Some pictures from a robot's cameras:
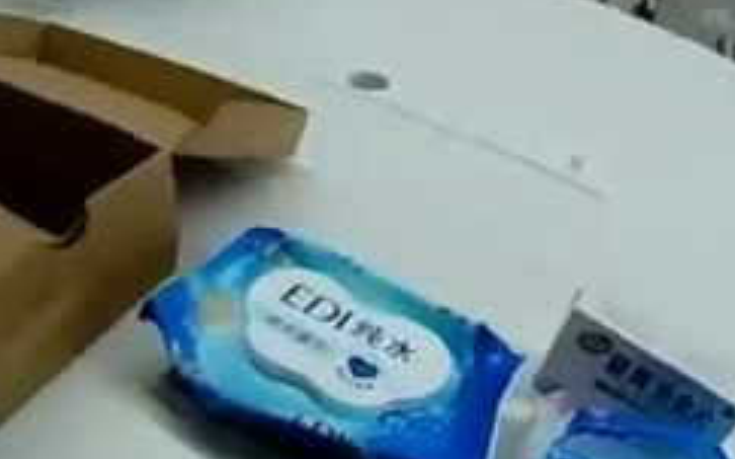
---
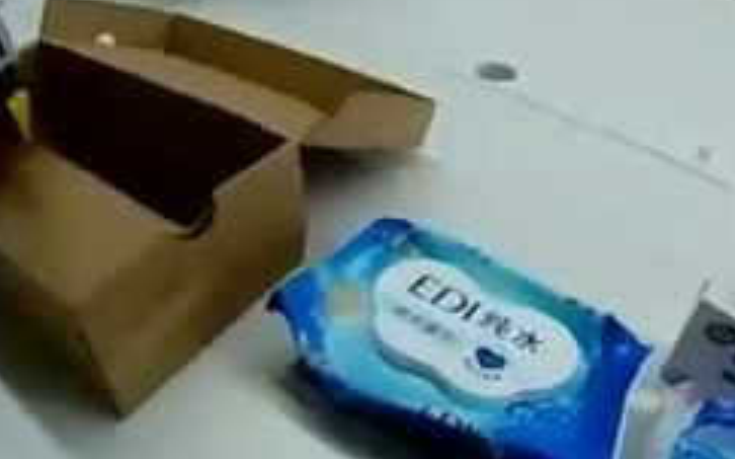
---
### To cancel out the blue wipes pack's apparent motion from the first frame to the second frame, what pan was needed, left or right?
right

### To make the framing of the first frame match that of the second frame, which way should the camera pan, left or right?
left

